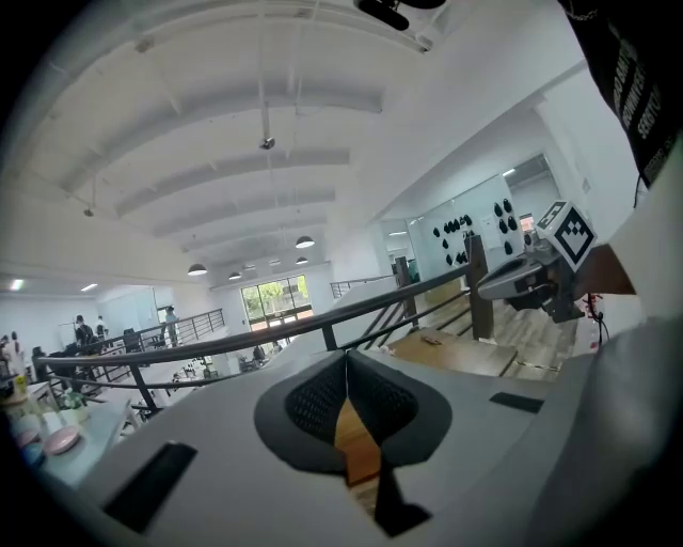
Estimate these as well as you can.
farther from lens, the wooden table located at 461,350 or the dark railing located at 259,337:
the dark railing
deeper of point 221,281 and point 303,347:
point 221,281
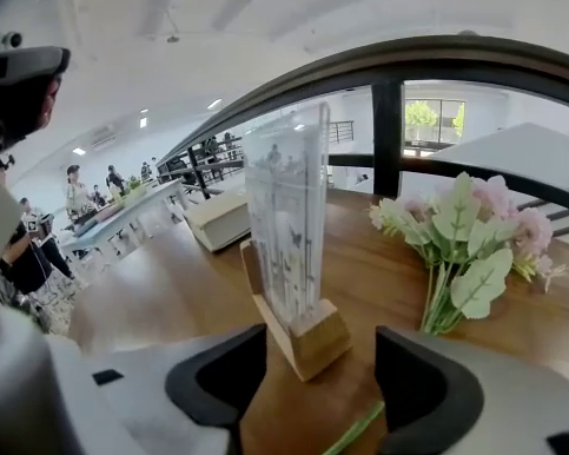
farther from lens, point 436,171 or point 476,237:
point 436,171
deeper of point 341,215 and point 368,265:
point 341,215
